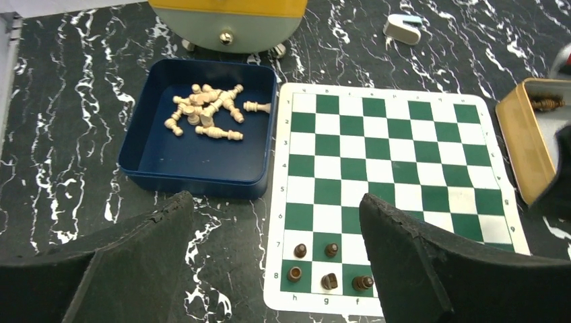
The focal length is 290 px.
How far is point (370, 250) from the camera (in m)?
0.13
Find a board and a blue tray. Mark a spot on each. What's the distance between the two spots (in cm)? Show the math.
Board: pixel (399, 145), depth ≈ 43.0 cm
Blue tray: pixel (193, 163), depth ≈ 41.1 cm
Difference across the image ≈ 30.0 cm
Depth difference = 43.0 - 41.1 = 1.9 cm
Distance = √(difference across the image² + depth difference²) = √(30.0² + 1.9²) = 30.1 cm
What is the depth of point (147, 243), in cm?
9.7
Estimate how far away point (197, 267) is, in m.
0.35
